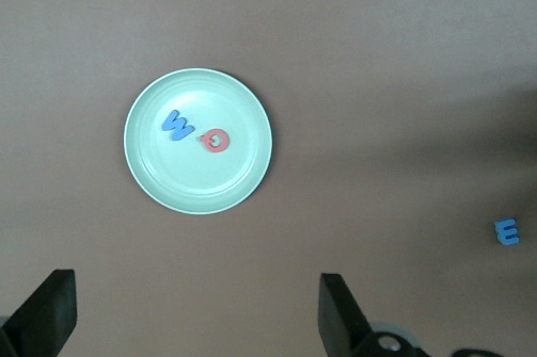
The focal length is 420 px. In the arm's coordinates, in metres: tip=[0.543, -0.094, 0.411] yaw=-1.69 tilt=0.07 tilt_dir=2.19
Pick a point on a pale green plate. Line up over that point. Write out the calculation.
Pale green plate: at (199, 180)
Where the gripper would land: (232, 142)
Error right in the image ≈ -0.048 m
Error up in the image ≈ -0.054 m
Image right, in the arm's axes = (cos(yaw), sin(yaw)) = (cos(-1.69), sin(-1.69)) = (-0.119, -0.993)
Image up, in the arm's axes = (-sin(yaw), cos(yaw)) = (0.993, -0.119)
Move = error right × image right + error up × image up = -0.048 × (-0.119, -0.993) + (-0.054) × (0.993, -0.119) = (-0.048, 0.054) m
Goal = tip + move = (0.543, -0.094) + (-0.048, 0.054) = (0.495, -0.040) m
Length of the move = √((-0.048)² + 0.054²) = 0.072 m
Lined up to begin with (within 0.02 m)? 0.072 ≥ 0.02, so no
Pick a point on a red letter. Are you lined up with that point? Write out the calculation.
Red letter: at (215, 142)
Where the gripper would land: (232, 142)
Error right in the image ≈ -0.023 m
Error up in the image ≈ 0.000 m
Image right, in the arm's axes = (cos(yaw), sin(yaw)) = (cos(-1.69), sin(-1.69)) = (-0.119, -0.993)
Image up, in the arm's axes = (-sin(yaw), cos(yaw)) = (0.993, -0.119)
Move = error right × image right + error up × image up = -0.023 × (-0.119, -0.993) + 0.000 × (0.993, -0.119) = (0.003, 0.023) m
Goal = tip + move = (0.543, -0.094) + (0.003, 0.023) = (0.546, -0.071) m
Length of the move = √(0.003² + 0.023²) = 0.023 m
Lined up (within 0.02 m)? 0.023 ≥ 0.02, so no
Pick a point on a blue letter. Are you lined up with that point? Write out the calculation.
Blue letter: at (178, 126)
Where the gripper would land: (232, 142)
Error right in the image ≈ -0.073 m
Error up in the image ≈ 0.023 m
Image right, in the arm's axes = (cos(yaw), sin(yaw)) = (cos(-1.69), sin(-1.69)) = (-0.119, -0.993)
Image up, in the arm's axes = (-sin(yaw), cos(yaw)) = (0.993, -0.119)
Move = error right × image right + error up × image up = -0.073 × (-0.119, -0.993) + 0.023 × (0.993, -0.119) = (0.032, 0.070) m
Goal = tip + move = (0.543, -0.094) + (0.032, 0.070) = (0.575, -0.024) m
Length of the move = √(0.032² + 0.070²) = 0.077 m
Lined up (within 0.02 m)? 0.077 ≥ 0.02, so no
